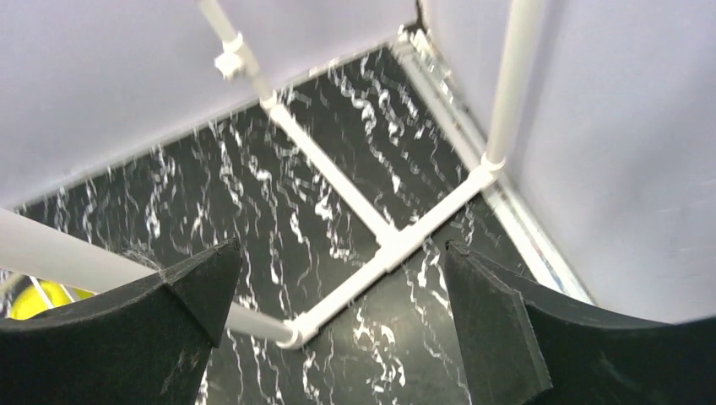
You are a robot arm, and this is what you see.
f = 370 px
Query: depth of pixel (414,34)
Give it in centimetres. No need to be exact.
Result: The camera is 74 cm from pixel (414,34).
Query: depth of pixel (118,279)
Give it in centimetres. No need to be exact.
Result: The camera is 22 cm from pixel (118,279).
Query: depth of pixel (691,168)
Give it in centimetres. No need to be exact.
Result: The camera is 26 cm from pixel (691,168).
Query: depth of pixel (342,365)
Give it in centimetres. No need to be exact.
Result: The camera is 50 cm from pixel (342,365).
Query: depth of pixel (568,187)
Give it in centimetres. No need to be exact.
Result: The camera is 43 cm from pixel (568,187).
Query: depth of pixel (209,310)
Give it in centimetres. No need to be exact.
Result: The camera is 12 cm from pixel (209,310).
